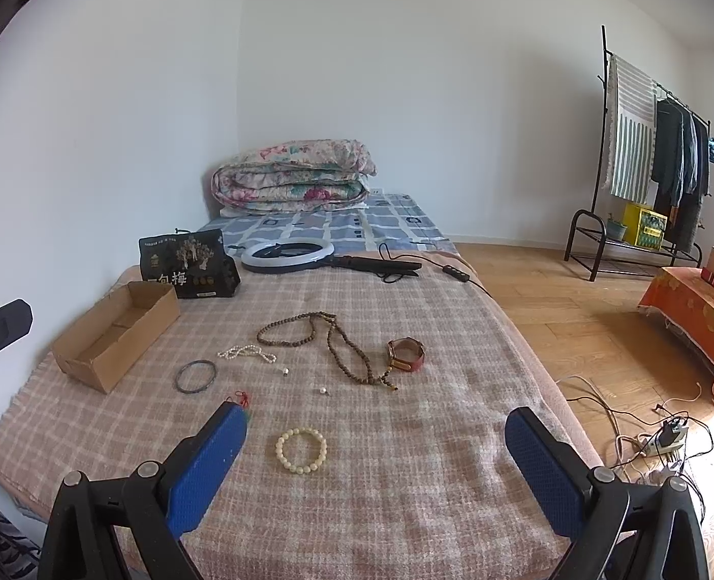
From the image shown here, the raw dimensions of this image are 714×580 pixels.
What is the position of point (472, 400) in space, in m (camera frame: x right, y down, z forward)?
(0.148, 0.141, 0.365)

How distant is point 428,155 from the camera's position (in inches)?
67.08

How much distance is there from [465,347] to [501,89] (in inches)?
71.89

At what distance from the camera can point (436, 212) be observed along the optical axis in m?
1.86

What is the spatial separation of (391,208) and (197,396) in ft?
4.13

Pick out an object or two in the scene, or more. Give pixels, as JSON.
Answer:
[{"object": "cream bracelet", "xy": [300, 450]}, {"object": "power strip", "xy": [668, 443]}]

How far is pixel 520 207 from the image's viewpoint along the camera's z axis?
1830 mm

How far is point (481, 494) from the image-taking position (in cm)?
24.7

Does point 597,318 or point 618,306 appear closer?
point 597,318

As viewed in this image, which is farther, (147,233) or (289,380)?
(147,233)

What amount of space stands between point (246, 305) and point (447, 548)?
1.746 ft

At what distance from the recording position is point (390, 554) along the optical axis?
0.20m

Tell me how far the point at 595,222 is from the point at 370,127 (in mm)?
1575

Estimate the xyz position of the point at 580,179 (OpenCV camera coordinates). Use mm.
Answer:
(1552, -823, 1698)

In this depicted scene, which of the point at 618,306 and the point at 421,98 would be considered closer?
the point at 618,306

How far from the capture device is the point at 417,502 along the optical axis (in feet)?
0.81

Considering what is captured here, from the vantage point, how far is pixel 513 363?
0.42 metres

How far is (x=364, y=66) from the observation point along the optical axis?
146.1 cm
